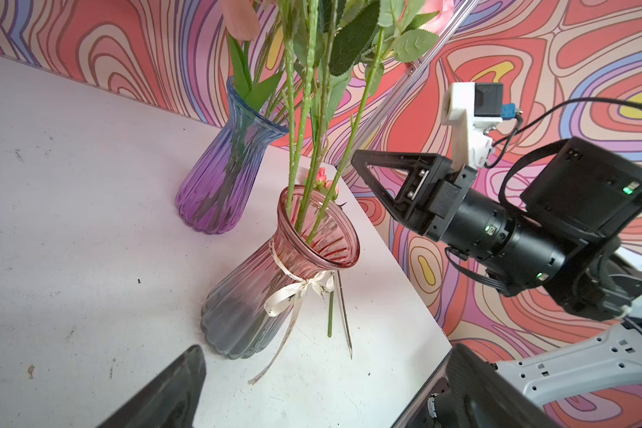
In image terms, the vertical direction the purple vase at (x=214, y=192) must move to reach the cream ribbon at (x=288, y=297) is down.
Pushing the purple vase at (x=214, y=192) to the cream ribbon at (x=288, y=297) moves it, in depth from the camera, closer
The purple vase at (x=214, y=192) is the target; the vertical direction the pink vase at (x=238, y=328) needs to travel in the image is up.
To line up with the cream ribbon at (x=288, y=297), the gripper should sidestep left.
